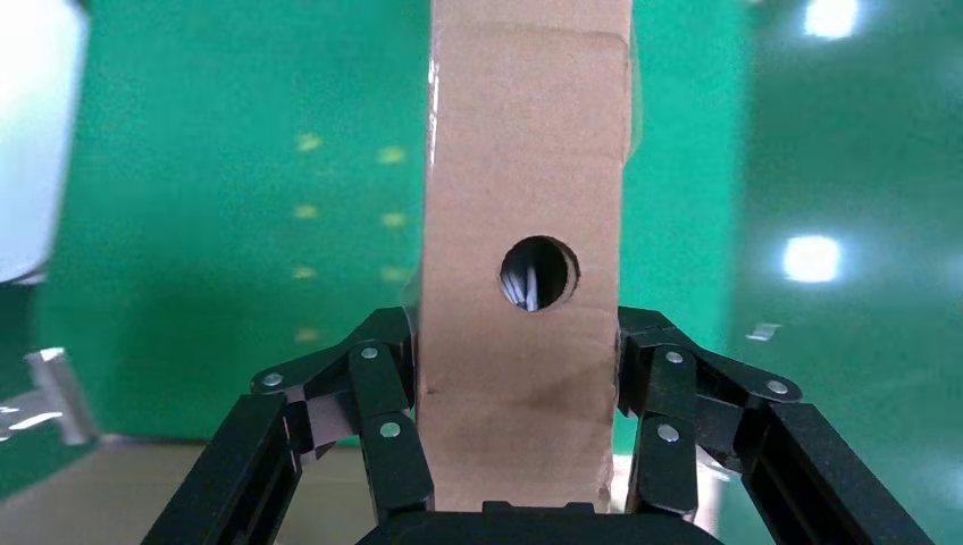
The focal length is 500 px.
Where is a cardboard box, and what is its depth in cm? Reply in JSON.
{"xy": [529, 95], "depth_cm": 12.2}
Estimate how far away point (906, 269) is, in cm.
53.8
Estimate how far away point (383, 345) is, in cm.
12.2
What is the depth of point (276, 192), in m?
0.419
